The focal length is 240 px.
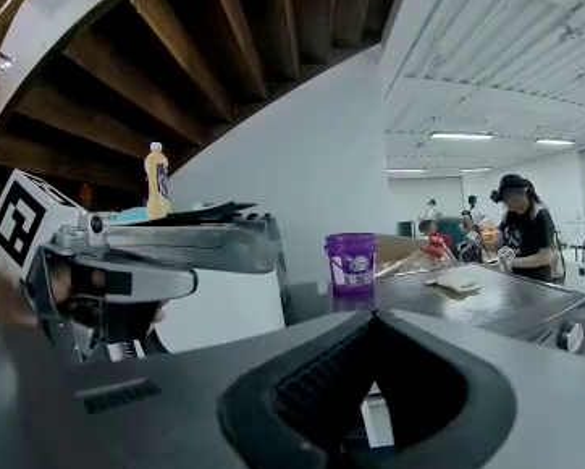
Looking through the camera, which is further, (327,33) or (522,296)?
(327,33)

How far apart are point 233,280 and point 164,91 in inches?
48.36

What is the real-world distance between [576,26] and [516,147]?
12.007ft

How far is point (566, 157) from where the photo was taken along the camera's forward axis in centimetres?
283.1

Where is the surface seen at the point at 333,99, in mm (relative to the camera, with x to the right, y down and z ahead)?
(263, -1005, 1648)

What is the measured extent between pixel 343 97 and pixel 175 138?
122.5 centimetres

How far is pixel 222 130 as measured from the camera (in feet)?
5.697

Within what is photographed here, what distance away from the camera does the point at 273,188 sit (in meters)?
1.753

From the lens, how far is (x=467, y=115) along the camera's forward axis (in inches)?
111.29

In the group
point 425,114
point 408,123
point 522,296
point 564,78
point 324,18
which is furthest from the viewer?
point 408,123

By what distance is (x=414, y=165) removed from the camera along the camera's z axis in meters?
3.965

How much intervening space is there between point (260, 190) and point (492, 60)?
258.8 cm

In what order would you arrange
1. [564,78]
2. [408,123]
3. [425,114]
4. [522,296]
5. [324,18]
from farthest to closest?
[408,123] → [425,114] → [564,78] → [324,18] → [522,296]

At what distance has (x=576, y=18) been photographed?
49.1 cm

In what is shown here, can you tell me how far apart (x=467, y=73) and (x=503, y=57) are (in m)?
0.452

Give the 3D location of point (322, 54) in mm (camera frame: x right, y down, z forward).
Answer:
(137, -1265, 1460)

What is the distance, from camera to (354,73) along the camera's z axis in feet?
5.289

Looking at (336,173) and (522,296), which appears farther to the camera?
(336,173)

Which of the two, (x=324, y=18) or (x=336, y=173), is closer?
(x=324, y=18)

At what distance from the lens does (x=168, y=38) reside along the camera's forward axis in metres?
0.838

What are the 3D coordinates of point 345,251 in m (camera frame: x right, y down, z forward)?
(0.150, 0.052, 0.712)

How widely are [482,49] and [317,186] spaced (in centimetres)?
207.4

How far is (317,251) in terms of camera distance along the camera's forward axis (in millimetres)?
1765
